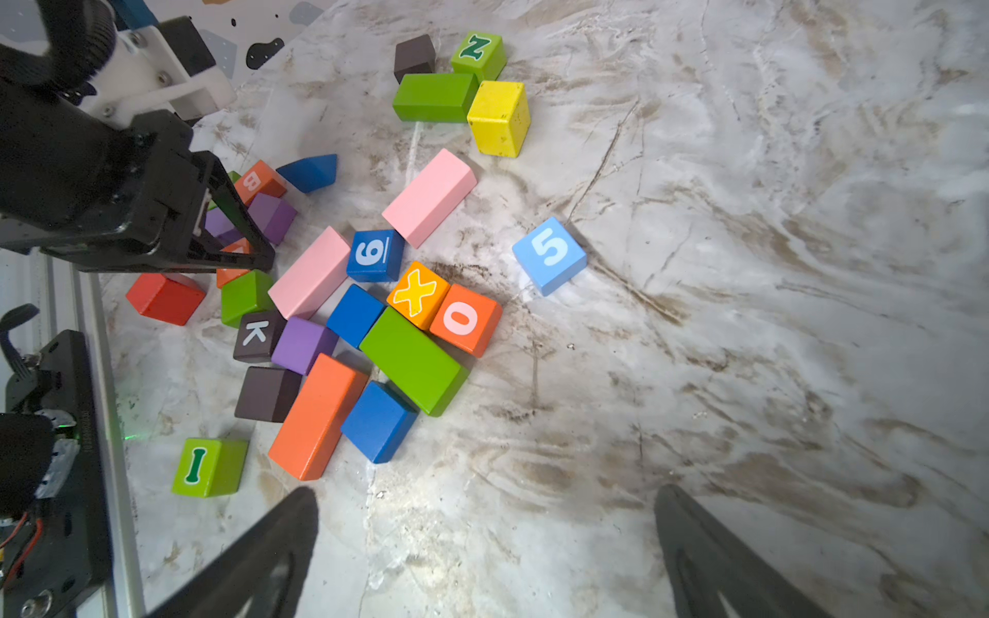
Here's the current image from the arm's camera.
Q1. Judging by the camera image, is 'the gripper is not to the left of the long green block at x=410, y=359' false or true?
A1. true

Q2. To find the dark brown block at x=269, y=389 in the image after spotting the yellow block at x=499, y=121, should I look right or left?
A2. left

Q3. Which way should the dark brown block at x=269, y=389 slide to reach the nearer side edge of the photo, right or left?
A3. left

